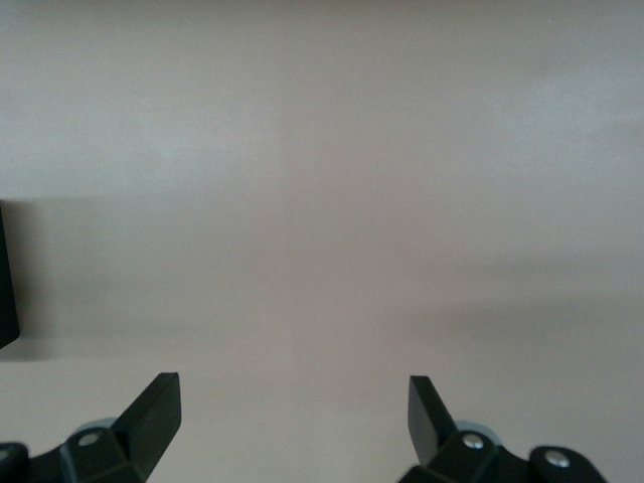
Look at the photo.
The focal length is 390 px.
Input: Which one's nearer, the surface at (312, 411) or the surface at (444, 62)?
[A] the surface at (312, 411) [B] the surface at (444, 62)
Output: [B]
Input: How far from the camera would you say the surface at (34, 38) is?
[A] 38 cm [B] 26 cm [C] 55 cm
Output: [C]
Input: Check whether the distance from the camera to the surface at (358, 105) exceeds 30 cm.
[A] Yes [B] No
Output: [A]
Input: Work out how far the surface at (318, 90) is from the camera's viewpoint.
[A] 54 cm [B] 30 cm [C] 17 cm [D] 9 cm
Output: [A]
